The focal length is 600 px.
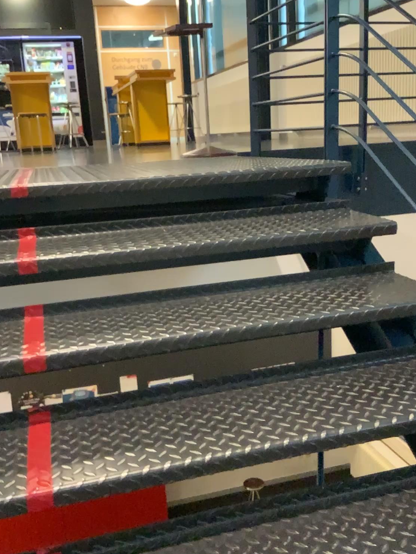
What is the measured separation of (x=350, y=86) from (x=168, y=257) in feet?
6.74

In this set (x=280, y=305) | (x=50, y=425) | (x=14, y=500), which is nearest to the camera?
(x=14, y=500)

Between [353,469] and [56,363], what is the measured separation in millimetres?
752

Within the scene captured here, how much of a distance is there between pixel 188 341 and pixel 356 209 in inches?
48.2

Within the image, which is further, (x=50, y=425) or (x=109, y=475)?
(x=50, y=425)

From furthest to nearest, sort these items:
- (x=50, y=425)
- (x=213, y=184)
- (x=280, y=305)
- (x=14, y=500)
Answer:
(x=213, y=184), (x=280, y=305), (x=50, y=425), (x=14, y=500)

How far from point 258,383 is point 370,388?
0.28 m

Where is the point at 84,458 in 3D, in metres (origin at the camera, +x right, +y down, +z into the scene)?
(-0.26, 0.38, 1.25)

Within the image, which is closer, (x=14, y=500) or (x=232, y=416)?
(x=14, y=500)

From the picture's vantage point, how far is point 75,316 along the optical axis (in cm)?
164

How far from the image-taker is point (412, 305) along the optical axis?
1664 mm

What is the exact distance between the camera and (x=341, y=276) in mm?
1887

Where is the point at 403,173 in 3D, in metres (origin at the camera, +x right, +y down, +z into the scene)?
(1.13, -0.60, 3.43)

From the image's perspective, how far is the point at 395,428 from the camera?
4.45ft

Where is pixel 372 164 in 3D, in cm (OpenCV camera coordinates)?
(94, -64, 339)

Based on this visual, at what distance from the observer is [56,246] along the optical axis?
1732mm

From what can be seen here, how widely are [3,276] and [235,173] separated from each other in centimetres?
87

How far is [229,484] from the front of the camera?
51.3 inches

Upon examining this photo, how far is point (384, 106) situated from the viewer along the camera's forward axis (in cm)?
330

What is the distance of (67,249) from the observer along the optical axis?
1703 mm

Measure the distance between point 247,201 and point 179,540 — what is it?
4.10 ft

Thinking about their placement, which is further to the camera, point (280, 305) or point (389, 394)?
point (280, 305)

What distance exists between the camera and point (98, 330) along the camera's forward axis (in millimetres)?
1521
